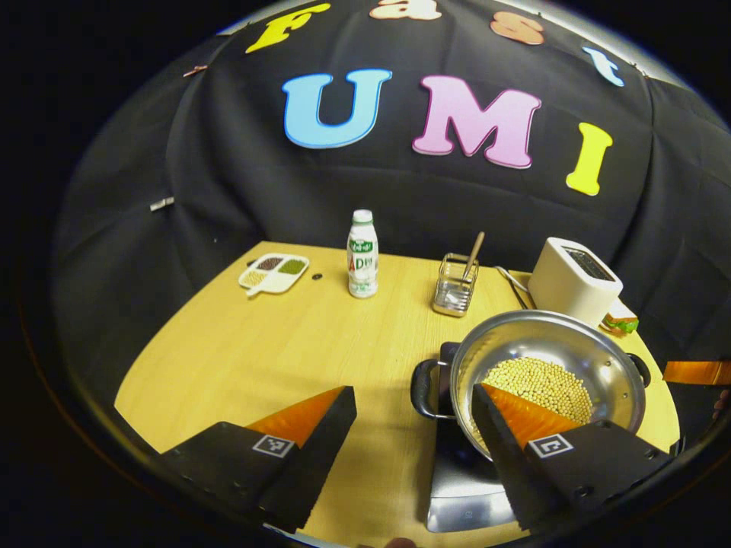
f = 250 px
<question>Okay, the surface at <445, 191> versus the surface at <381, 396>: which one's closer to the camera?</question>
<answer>the surface at <381, 396></answer>
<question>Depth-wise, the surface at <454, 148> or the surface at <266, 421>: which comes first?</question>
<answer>the surface at <266, 421></answer>
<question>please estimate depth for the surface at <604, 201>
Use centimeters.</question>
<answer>48.9 centimetres</answer>
